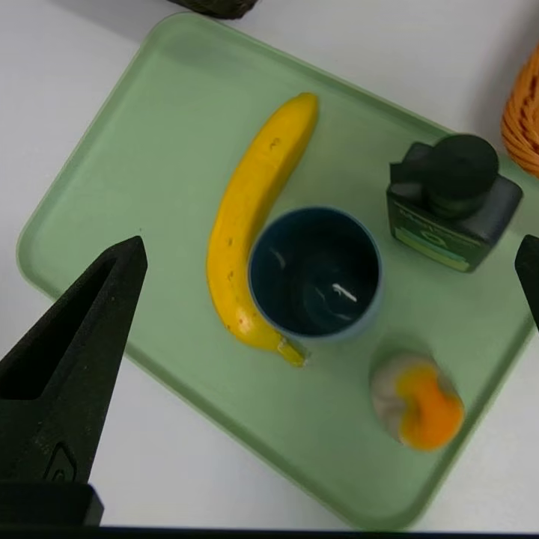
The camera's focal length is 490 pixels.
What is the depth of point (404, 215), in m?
0.27
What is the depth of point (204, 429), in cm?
35.9
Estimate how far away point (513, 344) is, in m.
0.32
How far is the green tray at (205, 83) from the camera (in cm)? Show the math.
Real span ≈ 38.3 cm
Edges: (92, 123), (499, 385)
Span in pixels = √((499 - 92)² + (385 - 123)²) = 484 px
Depth = focal length × real span / span in pixels = 490 × 38.3 / 484 = 38.8 cm
